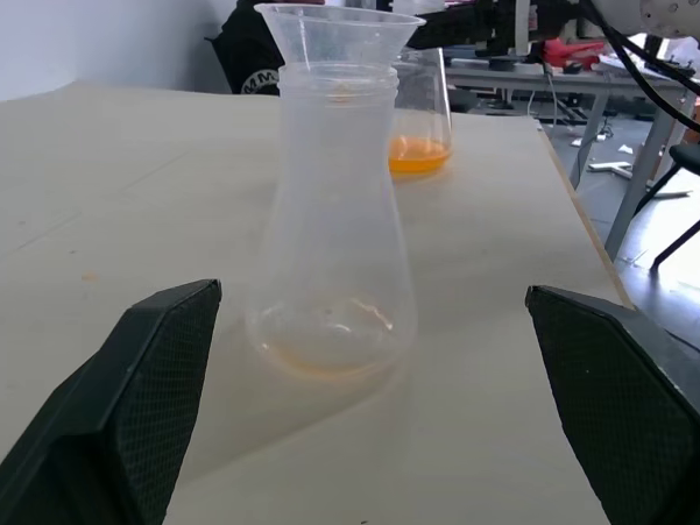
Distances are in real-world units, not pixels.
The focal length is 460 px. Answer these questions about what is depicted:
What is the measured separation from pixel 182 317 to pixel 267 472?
0.366 ft

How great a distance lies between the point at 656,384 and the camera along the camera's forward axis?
6.3 centimetres

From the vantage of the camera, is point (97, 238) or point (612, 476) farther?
point (97, 238)

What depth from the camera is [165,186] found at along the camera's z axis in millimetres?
407

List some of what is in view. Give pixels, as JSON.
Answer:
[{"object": "funnel", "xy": [337, 32]}]

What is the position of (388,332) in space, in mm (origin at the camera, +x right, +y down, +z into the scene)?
(19, 35, 229)

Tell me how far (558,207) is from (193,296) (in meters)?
0.369

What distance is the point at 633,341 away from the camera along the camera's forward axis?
0.225 feet

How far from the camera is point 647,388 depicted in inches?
2.52

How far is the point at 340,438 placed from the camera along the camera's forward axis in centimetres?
18.1

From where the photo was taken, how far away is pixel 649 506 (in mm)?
63

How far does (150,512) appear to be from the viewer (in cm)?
6.5

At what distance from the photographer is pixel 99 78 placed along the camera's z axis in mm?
829

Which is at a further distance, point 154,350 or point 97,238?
point 97,238

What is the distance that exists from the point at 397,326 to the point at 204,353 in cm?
15.4

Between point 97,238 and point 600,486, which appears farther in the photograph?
point 97,238

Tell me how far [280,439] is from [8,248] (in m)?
0.250

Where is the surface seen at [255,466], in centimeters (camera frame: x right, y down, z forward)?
(-3.5, 7.6, 16.8)
